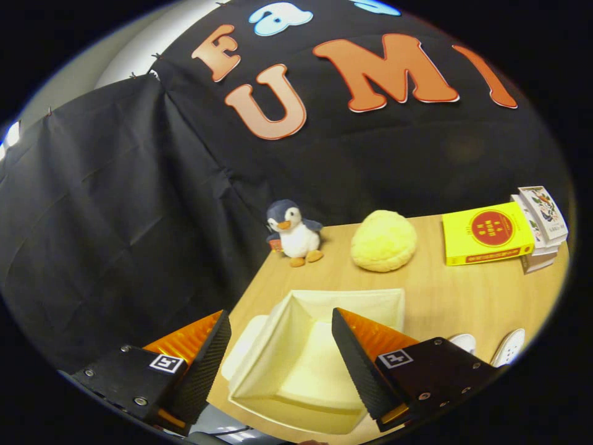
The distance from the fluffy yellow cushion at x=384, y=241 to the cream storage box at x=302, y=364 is 34.5 cm.
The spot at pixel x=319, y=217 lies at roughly 89.4 cm from the camera.
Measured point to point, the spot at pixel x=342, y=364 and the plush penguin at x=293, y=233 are 42.0 cm apart.
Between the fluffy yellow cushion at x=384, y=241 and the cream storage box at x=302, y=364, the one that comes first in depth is the cream storage box.
